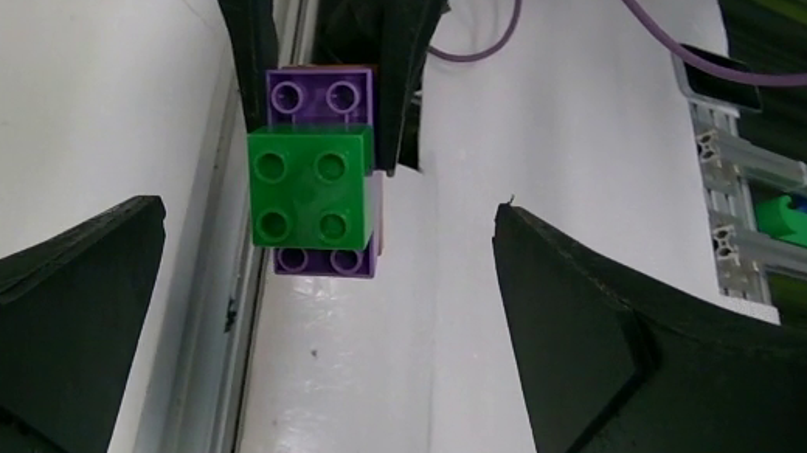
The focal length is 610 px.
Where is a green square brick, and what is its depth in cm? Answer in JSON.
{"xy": [309, 172], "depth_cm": 16.4}
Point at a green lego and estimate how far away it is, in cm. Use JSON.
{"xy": [795, 219], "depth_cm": 75.3}
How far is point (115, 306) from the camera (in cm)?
12.2
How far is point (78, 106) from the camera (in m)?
0.448
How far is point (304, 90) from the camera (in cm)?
18.0
